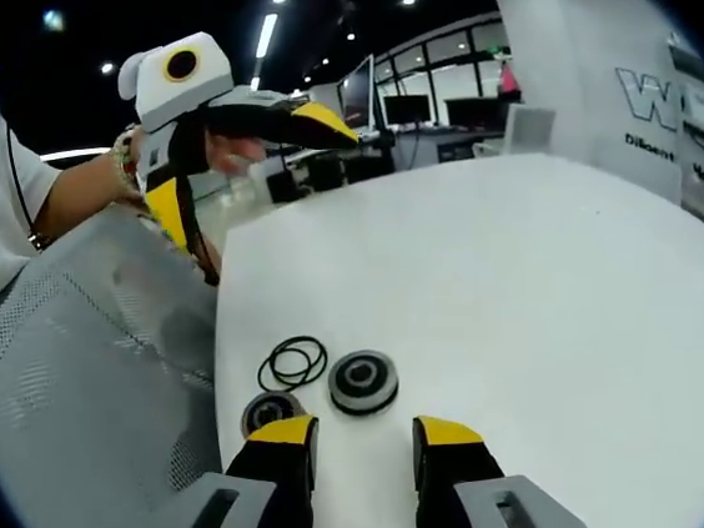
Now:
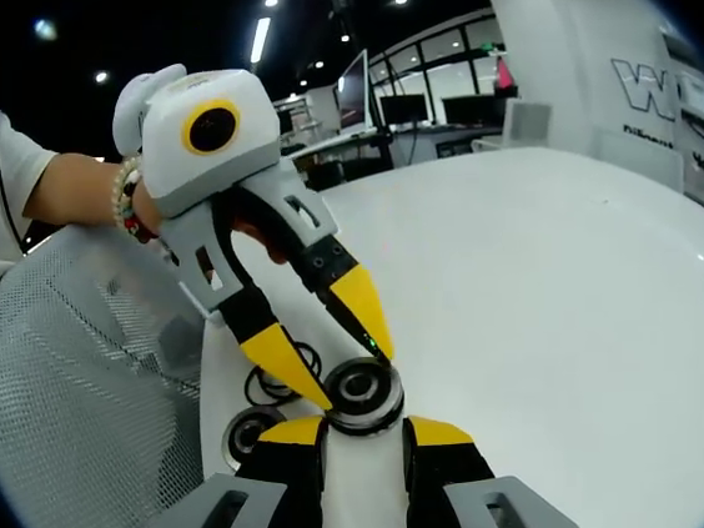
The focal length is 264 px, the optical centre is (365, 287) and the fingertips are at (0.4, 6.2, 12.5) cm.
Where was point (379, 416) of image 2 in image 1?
[379, 400]
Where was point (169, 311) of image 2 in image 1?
[172, 302]
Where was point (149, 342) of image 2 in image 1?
[152, 332]
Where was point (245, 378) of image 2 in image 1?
[259, 366]
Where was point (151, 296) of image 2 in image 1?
[154, 287]
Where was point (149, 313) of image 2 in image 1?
[151, 304]
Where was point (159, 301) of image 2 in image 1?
[162, 292]
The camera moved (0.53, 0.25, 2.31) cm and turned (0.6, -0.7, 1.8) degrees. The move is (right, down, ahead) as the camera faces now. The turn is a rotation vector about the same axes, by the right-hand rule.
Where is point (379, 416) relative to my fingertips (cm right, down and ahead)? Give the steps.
Same point in image 1: (379, 400)
Lens distortion: too large to triangulate
Depth ≈ 11.0 cm
Right of the camera ≈ 0.6 cm
Down from the camera ≈ 5.9 cm
From the fingertips = (right, down, depth) - fingertips = (0.6, 5.9, 11.0) - (0.4, 6.2, 12.5) = (0.2, -0.3, -1.5) cm
Between the fingers? yes
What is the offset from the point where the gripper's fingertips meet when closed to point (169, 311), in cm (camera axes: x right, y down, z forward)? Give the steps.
Same point in image 1: (172, 302)
Lens distortion: too large to triangulate
Depth ≈ 22.9 cm
Right of the camera ≈ -21.4 cm
Down from the camera ≈ 2.6 cm
From the fingertips = (right, down, depth) - fingertips = (-21.4, 2.6, 22.9) - (0.4, 6.2, 12.5) = (-21.8, -3.6, 10.4) cm
Between the fingers? no
